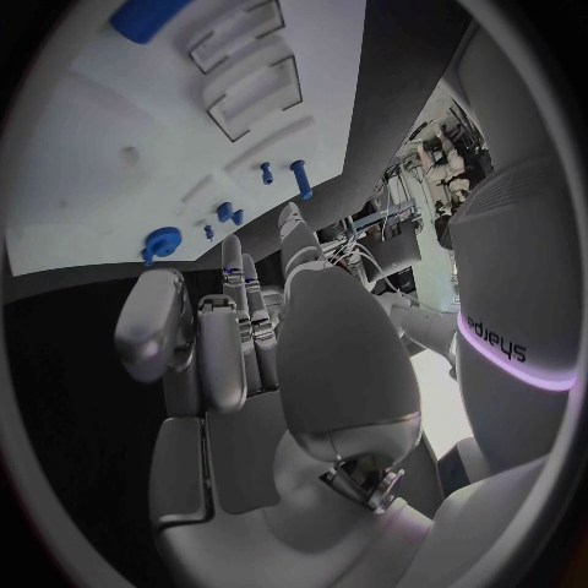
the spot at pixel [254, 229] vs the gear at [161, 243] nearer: the gear at [161, 243]
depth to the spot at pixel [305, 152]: 0.192 m
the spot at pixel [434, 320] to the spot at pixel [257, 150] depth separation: 0.199 m
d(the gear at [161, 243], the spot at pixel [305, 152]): 0.243 m
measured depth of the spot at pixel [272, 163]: 0.189 m
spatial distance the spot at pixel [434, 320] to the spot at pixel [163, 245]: 0.639 m
